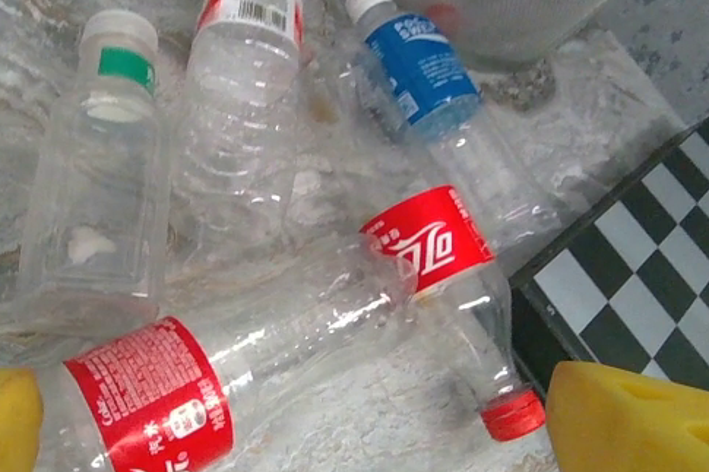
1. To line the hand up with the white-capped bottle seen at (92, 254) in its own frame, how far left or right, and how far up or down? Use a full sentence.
The sideways and vertical offset from the gripper's axis to the white-capped bottle seen at (92, 254) is 7.8 cm left and 5.2 cm down.
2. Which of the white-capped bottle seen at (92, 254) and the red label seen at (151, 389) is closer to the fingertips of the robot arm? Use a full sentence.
Considering the white-capped bottle seen at (92, 254) and the red label seen at (151, 389), the one nearest the gripper tips turns out to be the red label.
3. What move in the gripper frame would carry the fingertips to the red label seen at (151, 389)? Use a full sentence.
Using the gripper's own axes, the move from the fingertips to the red label seen at (151, 389) is 4.9 cm left, 8.3 cm down and 8.3 cm forward.
